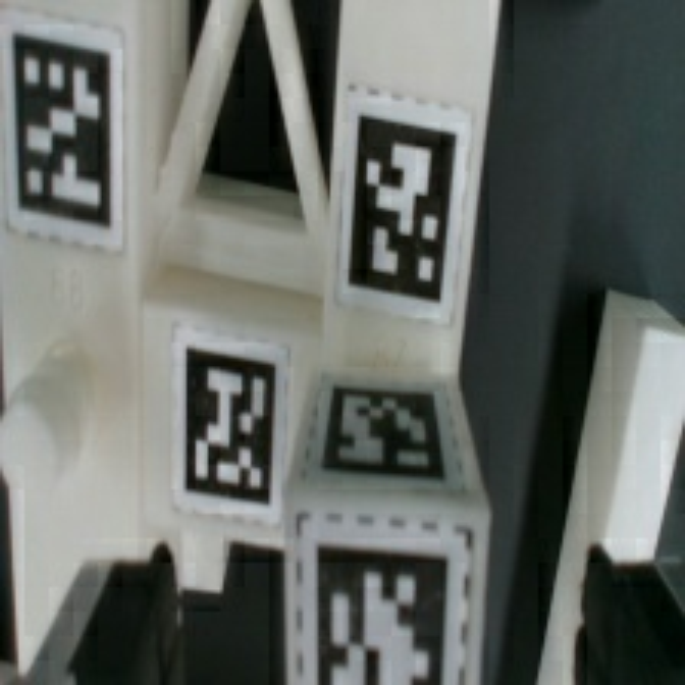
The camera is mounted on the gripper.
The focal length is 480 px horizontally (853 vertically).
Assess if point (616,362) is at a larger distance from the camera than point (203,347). yes
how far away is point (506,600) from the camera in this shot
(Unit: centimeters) 23
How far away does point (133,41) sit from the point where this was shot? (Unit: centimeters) 10
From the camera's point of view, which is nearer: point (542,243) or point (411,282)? point (411,282)
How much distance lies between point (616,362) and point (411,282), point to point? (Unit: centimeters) 12
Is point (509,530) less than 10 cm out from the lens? no
